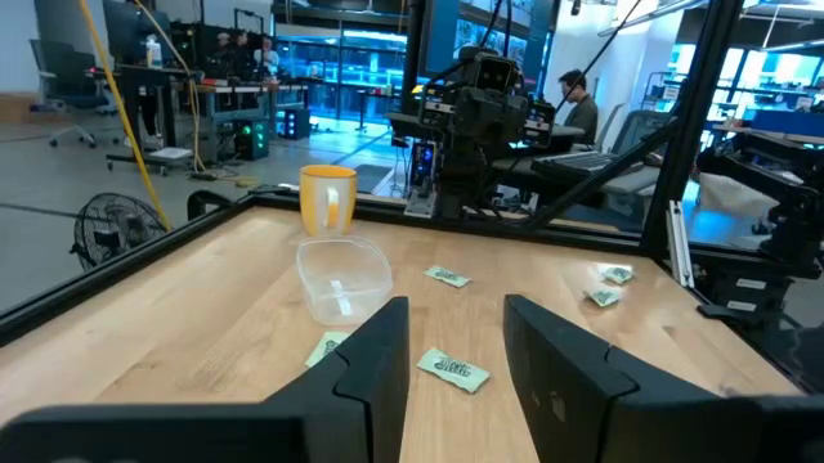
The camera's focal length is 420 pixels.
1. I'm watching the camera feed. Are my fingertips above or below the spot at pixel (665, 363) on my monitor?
above
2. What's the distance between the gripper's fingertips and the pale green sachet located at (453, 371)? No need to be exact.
28 cm
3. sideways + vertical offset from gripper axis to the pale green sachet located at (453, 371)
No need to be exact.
2 cm right and 19 cm down
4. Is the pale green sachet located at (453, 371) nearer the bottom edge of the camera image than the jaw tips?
yes
